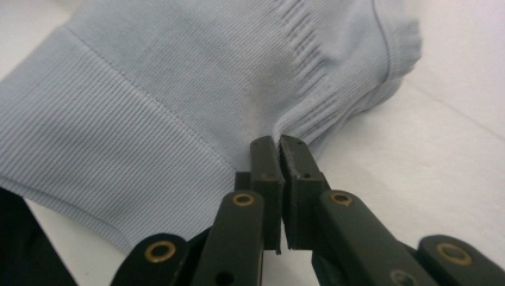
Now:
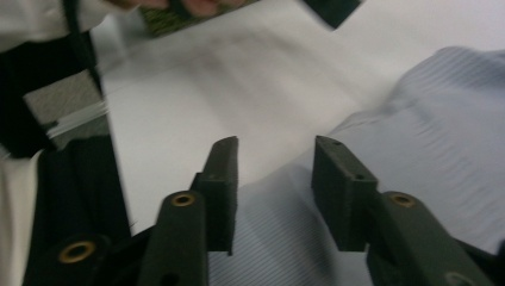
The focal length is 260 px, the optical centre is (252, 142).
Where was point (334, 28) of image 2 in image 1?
moved
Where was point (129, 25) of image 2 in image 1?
out of view
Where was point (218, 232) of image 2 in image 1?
on the gripper
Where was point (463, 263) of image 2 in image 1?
on the gripper
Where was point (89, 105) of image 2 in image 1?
out of view
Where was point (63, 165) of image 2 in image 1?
out of view
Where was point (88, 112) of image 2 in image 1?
out of view
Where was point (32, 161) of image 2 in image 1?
out of view
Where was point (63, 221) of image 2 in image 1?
out of view
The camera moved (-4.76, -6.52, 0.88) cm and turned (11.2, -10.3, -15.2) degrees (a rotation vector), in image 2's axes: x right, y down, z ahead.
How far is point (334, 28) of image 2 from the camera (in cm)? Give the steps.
In image 1: it moved, so can't triangulate
Depth ~ 15.9 cm
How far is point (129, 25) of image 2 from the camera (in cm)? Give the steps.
In image 1: out of view, so can't triangulate
Depth ~ 33.2 cm
